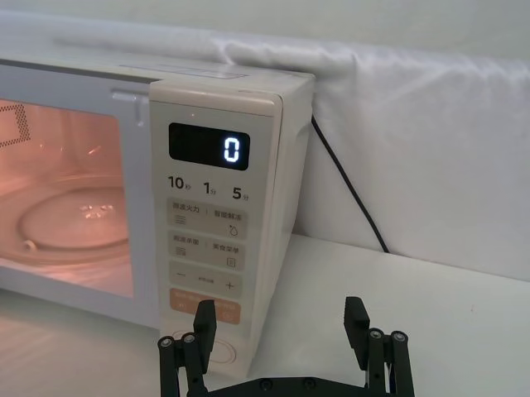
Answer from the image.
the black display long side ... 52 millimeters
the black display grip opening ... 23 millimeters
